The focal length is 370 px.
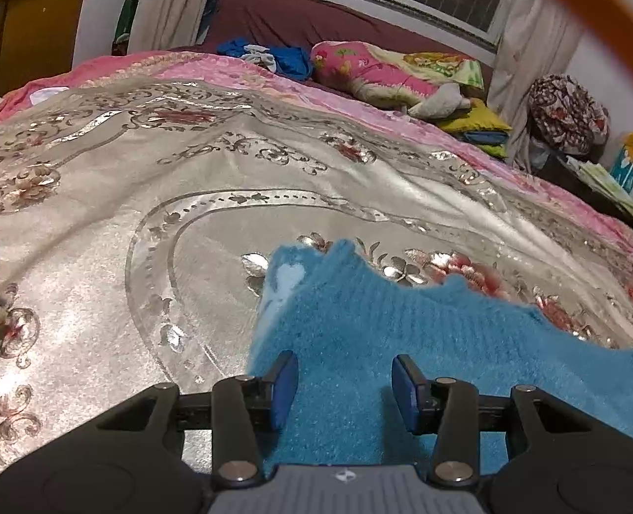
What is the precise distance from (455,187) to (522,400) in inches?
21.41

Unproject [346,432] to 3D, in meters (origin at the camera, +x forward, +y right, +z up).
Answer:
(0.138, 0.012, -0.072)

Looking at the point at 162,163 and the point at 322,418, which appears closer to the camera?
the point at 322,418

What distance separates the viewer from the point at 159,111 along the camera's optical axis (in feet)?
1.67

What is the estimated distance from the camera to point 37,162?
30.4cm

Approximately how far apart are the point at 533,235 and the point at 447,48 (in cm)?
159.6

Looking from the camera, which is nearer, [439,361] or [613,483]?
[613,483]

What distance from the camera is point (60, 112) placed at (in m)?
0.42

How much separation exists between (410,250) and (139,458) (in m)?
0.34

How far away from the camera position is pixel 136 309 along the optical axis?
199mm

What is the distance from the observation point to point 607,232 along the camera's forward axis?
86.3 centimetres

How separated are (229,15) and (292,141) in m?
1.76

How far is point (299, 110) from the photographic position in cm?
69.5

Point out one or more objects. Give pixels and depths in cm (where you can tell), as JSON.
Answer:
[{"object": "wooden cabinet", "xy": [12, 32]}, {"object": "blue knit garment", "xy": [392, 318], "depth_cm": 20.1}, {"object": "silver floral bedspread", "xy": [96, 249], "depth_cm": 22.4}]

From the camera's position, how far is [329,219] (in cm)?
36.6

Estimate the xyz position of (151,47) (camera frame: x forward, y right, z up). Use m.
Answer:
(1.635, -0.926, 1.158)

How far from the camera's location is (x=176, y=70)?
31.12 inches

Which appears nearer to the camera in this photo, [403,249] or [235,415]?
[235,415]
